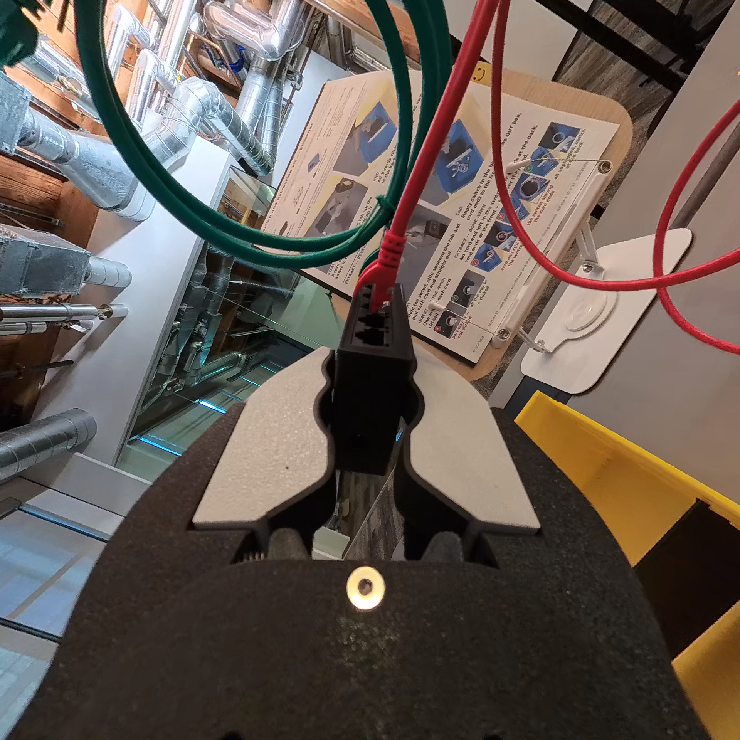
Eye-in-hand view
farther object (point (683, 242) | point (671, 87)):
Point (671, 87)
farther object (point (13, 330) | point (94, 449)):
Point (94, 449)
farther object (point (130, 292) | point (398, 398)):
Point (130, 292)
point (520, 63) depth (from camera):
389 cm
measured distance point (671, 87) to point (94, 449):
460 cm
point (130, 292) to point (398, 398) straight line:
324 cm
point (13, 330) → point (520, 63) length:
583 cm
